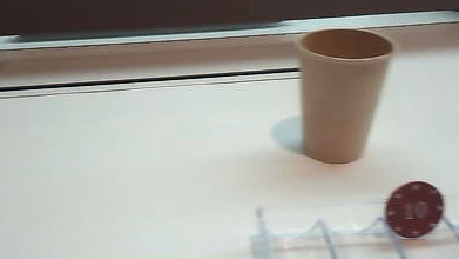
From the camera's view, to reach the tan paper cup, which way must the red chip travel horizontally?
Left
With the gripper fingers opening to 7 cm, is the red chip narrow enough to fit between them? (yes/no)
Yes
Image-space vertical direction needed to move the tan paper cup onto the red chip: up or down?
Down
